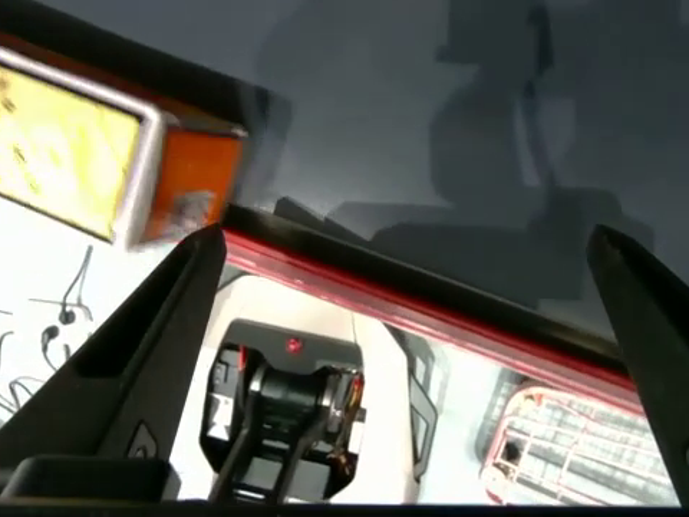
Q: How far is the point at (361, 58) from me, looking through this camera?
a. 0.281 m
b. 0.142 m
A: b.
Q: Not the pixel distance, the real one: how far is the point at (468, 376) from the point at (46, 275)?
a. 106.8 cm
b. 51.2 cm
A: a.
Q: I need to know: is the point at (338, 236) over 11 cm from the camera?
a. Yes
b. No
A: a.
